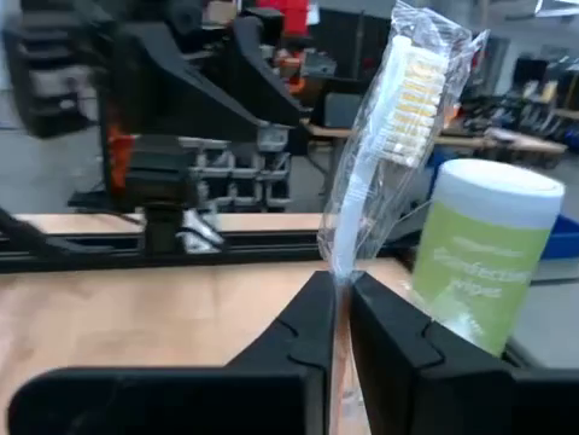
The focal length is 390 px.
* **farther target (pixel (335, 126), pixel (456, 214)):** pixel (335, 126)
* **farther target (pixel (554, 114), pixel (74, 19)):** pixel (554, 114)
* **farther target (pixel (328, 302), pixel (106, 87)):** pixel (106, 87)
